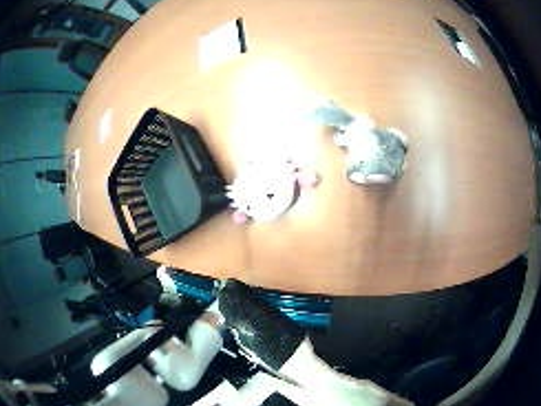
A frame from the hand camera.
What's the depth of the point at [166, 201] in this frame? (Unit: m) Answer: 0.472 m
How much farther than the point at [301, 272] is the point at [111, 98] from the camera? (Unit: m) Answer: 0.154 m
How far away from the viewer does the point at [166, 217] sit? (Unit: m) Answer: 0.483 m
